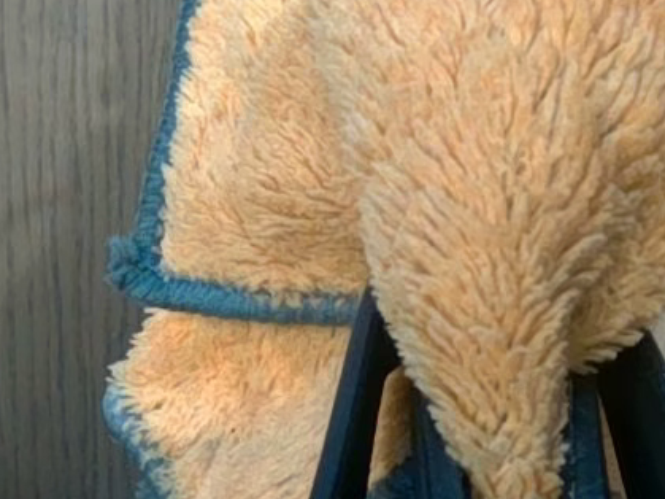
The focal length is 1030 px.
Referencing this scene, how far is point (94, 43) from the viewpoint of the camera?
1.409 ft

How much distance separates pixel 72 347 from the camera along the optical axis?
0.49 meters

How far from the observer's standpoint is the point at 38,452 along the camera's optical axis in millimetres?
516

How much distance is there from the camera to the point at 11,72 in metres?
0.44

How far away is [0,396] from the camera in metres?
0.51

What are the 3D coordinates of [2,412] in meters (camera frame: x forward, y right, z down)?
(0.510, -0.162, 0.081)

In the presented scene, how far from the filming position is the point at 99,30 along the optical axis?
1.402 ft

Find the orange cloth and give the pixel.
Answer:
(534, 58)

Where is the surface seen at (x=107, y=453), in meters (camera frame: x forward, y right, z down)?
(0.511, -0.112, 0.102)

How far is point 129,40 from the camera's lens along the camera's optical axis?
428 millimetres

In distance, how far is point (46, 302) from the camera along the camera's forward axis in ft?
1.59
